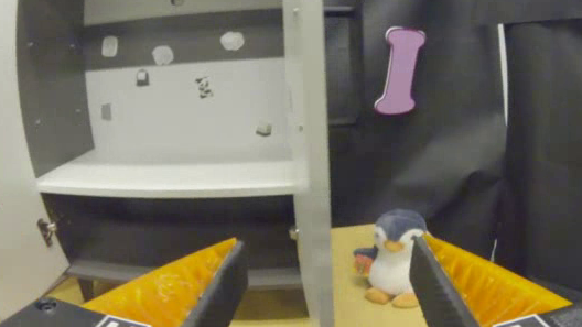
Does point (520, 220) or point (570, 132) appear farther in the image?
point (520, 220)

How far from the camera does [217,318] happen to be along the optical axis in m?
0.113

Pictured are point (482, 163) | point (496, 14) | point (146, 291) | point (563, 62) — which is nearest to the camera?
point (146, 291)

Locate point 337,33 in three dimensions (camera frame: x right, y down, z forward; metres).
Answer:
(0.132, -0.420, 0.943)

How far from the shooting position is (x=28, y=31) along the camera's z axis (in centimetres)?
45.1

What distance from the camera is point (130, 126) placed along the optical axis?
2.425 feet

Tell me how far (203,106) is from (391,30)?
0.609m

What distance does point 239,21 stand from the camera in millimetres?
672

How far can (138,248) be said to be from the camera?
0.690 m

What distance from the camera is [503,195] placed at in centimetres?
105.6

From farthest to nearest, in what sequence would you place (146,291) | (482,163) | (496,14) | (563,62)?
(482,163)
(496,14)
(563,62)
(146,291)

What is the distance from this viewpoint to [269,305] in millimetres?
704

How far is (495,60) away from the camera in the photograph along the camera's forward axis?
0.964 m

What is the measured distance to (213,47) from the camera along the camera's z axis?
2.261 ft

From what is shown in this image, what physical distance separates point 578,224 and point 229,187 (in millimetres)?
888

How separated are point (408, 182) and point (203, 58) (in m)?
0.795

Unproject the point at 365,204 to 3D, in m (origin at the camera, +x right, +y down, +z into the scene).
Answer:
(0.246, 0.160, 1.168)

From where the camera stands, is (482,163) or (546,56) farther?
(482,163)

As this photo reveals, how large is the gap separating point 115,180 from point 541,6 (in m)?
1.071

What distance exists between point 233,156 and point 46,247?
43.5cm

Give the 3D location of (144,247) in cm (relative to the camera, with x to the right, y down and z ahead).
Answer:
(-31.1, 21.2, 69.6)

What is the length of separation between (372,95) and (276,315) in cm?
73.5

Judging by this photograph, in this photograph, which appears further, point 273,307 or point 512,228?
point 512,228
